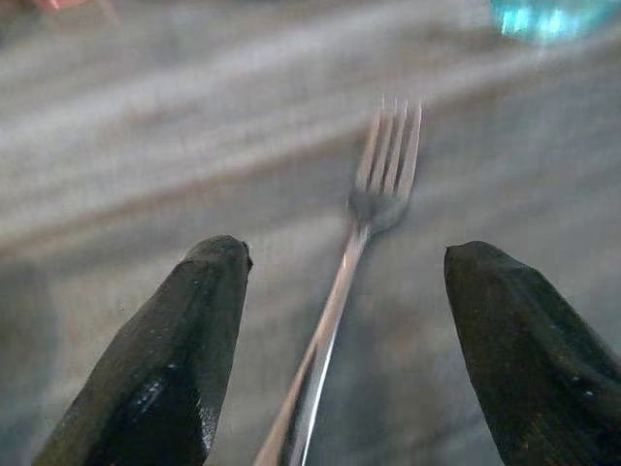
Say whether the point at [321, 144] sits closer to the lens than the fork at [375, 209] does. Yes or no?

No

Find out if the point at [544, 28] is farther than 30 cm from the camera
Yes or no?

No

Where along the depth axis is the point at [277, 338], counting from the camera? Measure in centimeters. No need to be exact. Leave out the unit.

13

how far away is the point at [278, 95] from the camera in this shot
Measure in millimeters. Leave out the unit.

226

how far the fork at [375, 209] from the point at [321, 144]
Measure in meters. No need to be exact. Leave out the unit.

0.05

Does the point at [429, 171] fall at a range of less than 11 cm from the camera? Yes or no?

No

